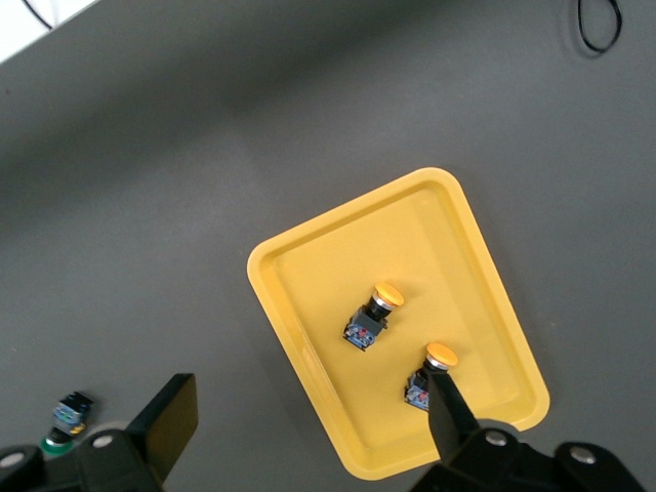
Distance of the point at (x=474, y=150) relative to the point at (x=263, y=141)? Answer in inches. ~9.6 in
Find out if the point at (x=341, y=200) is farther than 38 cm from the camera Yes
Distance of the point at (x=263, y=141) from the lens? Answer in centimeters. Its depth is about 47.1 cm.
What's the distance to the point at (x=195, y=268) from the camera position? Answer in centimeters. The camera is 50.7 cm from the point at (x=195, y=268).
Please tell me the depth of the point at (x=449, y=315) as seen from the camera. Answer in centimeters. I'd say 48.1 cm.
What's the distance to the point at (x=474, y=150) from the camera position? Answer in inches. The point at (x=474, y=150) sits about 17.6 in away.
